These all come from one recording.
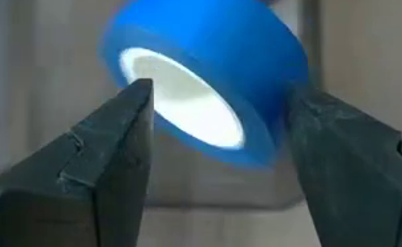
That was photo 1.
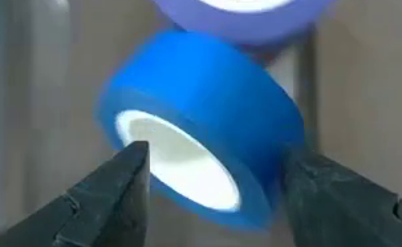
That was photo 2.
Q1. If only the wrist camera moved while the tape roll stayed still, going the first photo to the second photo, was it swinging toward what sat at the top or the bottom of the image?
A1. the top

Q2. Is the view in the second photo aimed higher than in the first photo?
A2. yes

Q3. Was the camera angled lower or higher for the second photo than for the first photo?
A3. higher

